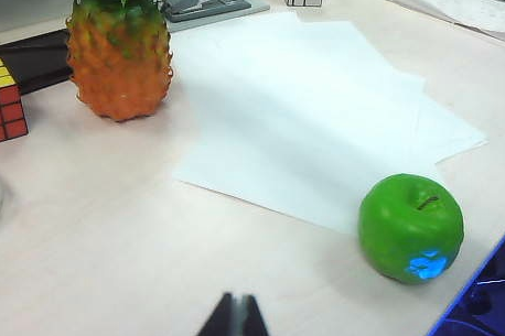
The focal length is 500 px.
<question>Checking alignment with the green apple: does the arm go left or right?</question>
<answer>right</answer>
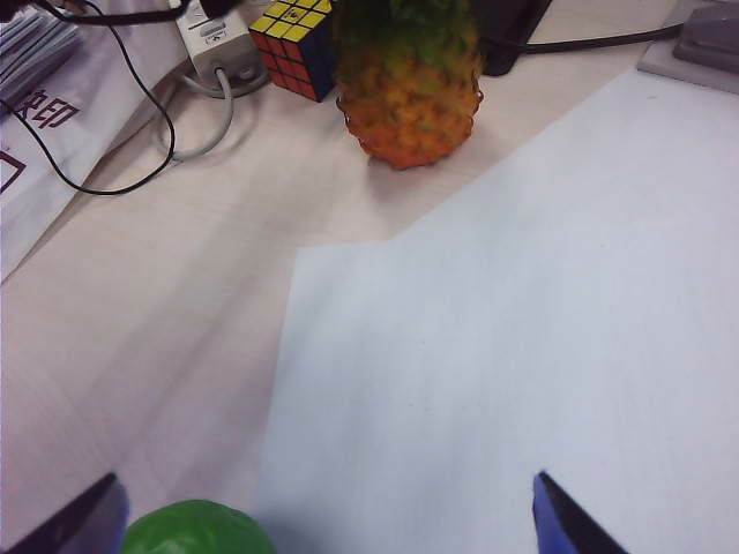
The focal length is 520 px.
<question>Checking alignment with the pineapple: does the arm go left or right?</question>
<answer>right</answer>
